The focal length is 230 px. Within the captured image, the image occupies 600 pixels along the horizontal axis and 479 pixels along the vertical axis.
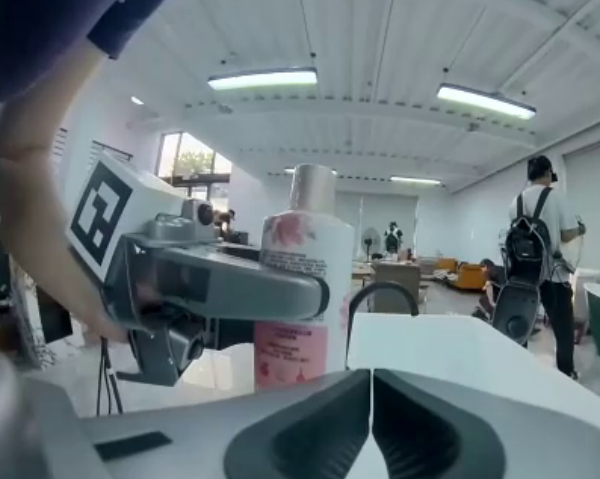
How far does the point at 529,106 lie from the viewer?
2.01m

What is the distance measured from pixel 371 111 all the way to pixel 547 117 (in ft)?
9.96

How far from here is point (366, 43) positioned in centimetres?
206.6

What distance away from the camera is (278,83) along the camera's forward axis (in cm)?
314.3

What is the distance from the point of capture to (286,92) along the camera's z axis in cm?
337.5

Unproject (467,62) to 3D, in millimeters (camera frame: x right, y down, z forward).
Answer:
(1804, -2198, 1837)

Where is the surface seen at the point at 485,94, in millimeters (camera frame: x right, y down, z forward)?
(2429, -2152, 2196)

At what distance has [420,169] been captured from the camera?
4690 mm

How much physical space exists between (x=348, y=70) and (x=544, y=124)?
11.451ft

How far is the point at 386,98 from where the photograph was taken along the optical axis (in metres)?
3.13

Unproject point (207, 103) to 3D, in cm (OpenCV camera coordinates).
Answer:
(-171.0, -232.9, 378.6)

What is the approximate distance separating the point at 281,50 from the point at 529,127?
4245 mm

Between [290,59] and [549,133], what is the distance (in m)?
4.41

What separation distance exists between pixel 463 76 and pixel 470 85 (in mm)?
253

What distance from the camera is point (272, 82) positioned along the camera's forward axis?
10.048 feet

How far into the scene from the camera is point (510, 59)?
58.26 inches

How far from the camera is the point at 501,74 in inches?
69.69
